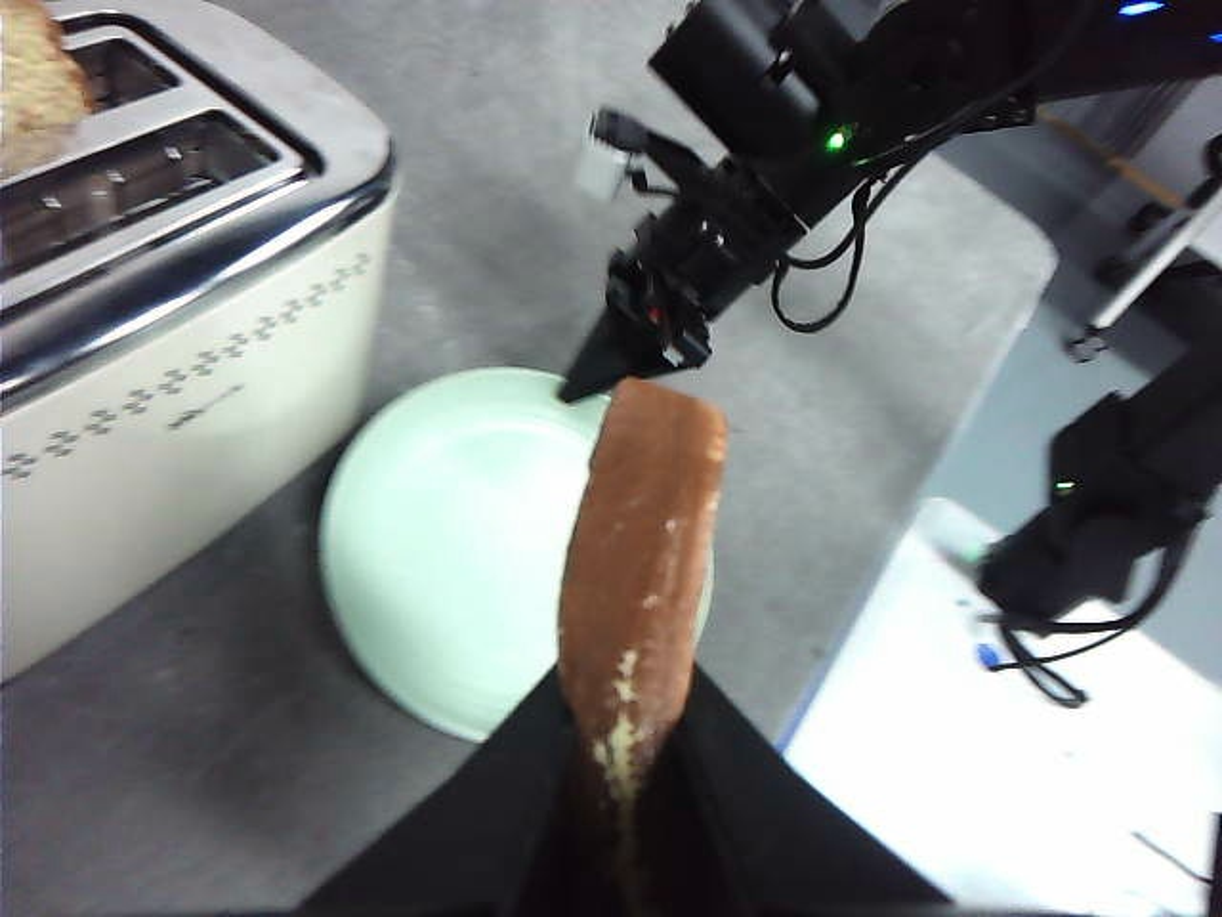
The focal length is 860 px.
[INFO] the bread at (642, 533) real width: 15mm
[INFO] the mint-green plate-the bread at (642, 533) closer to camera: the bread
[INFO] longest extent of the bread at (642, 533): 50mm
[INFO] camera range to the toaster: 294mm
